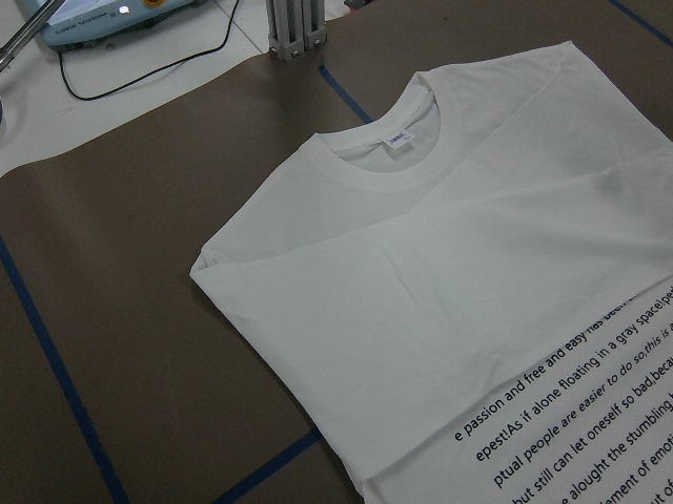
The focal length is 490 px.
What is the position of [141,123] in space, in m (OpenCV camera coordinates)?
(-0.222, -0.149, 0.555)

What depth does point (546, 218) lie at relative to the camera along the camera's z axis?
505mm

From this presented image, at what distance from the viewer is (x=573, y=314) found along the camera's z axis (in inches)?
18.13

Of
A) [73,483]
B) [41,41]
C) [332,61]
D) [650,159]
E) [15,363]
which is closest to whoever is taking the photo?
[73,483]

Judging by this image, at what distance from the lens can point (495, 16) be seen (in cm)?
63.9

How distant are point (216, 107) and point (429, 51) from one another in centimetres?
27.2

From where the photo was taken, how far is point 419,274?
476mm

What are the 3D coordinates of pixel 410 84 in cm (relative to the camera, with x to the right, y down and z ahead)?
(8.8, -20.4, 58.6)

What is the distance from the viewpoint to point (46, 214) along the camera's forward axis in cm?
50.1

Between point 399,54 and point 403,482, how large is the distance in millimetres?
484

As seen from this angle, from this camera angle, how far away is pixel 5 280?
469 millimetres

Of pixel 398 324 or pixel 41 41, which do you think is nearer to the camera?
pixel 398 324

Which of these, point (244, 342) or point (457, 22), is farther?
point (457, 22)

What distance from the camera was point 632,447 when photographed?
411 millimetres

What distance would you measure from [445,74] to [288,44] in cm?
19.1

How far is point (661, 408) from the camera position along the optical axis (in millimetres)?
425

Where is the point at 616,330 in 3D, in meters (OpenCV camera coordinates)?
(0.260, 0.070, 0.453)

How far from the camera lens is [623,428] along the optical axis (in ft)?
1.37

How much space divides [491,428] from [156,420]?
0.28m

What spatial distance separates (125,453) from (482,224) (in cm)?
39.1

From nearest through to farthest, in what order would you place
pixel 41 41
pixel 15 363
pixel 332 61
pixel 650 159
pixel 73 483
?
pixel 73 483 < pixel 15 363 < pixel 650 159 < pixel 332 61 < pixel 41 41

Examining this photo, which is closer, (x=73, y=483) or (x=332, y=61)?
(x=73, y=483)

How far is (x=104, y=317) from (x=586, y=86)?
0.59 meters
